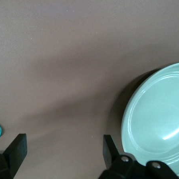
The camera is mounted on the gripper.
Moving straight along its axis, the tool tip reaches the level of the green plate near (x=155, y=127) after 3.7 in.
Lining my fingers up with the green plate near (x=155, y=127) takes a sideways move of 5.8 in right.
